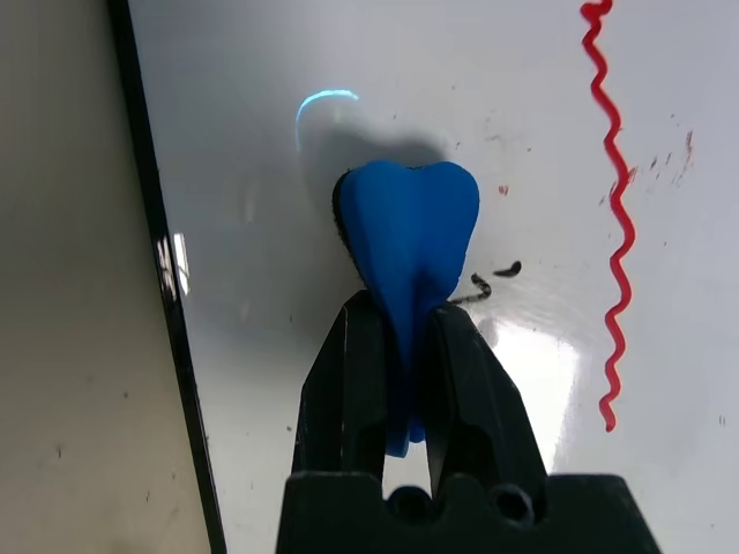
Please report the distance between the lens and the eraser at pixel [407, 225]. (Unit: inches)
Roughly 4.3 inches
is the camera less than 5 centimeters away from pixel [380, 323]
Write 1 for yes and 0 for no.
0
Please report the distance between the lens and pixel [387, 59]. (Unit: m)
Roughly 0.122 meters
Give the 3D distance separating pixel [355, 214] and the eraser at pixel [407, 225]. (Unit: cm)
Roughly 1.3 centimeters
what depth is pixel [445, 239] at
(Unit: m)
Roughly 0.114 meters
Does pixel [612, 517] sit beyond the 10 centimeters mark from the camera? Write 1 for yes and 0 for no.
0
